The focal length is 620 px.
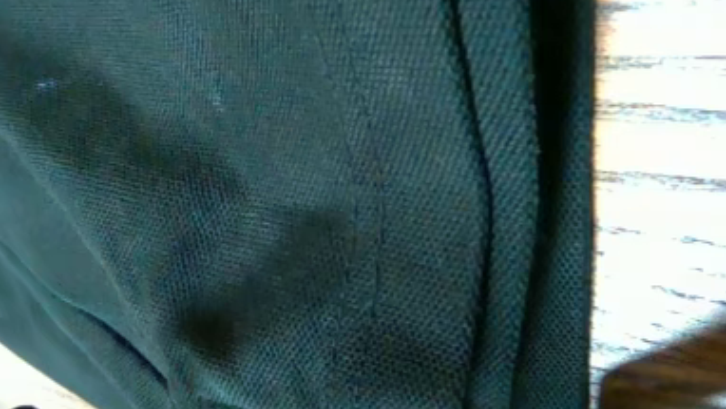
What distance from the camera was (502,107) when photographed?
7.3 centimetres

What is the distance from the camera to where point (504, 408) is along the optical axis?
94 millimetres

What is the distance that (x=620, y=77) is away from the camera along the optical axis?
7.8 centimetres

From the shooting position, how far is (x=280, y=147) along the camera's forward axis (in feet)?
0.313

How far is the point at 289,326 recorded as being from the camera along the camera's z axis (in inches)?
3.64

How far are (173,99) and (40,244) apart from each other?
0.074 m

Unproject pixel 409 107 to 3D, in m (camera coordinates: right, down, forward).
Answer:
(0.006, -0.012, 0.078)

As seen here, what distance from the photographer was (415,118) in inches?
3.07

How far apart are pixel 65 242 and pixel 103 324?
2.3cm

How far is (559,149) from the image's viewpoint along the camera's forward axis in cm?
8.4

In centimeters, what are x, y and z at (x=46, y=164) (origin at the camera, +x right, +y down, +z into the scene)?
(-6.2, -0.8, 11.6)

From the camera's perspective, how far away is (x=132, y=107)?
11.2 cm

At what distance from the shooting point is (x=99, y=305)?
0.449ft

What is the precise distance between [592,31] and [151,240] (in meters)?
0.075

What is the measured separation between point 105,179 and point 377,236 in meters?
0.055

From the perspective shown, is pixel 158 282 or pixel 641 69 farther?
pixel 158 282

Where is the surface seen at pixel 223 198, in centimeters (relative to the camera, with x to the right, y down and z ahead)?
(-2.4, -0.1, 10.3)

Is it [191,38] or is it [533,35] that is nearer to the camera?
[533,35]

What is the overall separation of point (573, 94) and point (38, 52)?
104 millimetres

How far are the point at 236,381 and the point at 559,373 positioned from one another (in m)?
0.051
